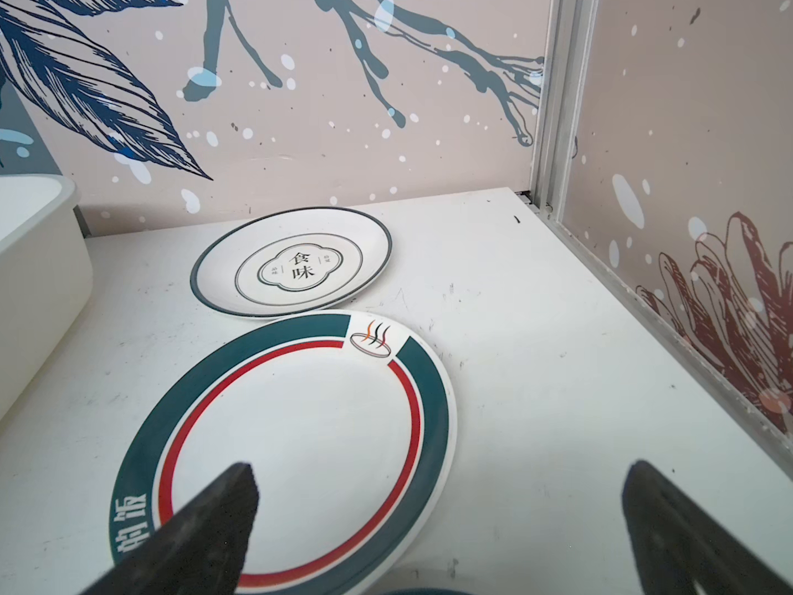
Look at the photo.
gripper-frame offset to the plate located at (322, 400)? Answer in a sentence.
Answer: It's 80 mm left, 99 mm down and 125 mm forward.
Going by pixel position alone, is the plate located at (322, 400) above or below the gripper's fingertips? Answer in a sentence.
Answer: In the picture, the plate located at (322, 400) is above the gripper's fingertips.
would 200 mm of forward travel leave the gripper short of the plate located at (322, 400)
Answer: no
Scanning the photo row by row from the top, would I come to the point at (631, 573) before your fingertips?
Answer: No.
